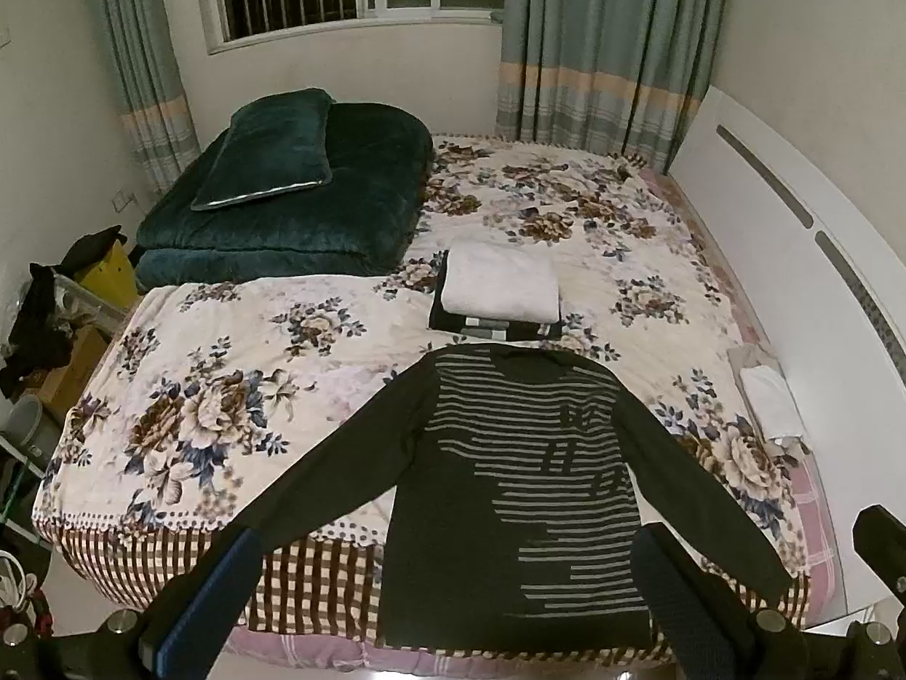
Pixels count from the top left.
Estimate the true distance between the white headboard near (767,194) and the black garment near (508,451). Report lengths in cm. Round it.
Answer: ~114 cm.
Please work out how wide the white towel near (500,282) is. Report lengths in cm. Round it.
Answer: ~24 cm.
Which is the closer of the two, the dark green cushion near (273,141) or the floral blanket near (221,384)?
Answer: The floral blanket.
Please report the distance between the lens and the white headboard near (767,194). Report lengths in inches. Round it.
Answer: ~38 in.
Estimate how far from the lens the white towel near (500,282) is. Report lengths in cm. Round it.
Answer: ~90 cm.
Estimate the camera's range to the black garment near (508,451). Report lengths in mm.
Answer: ~788 mm.
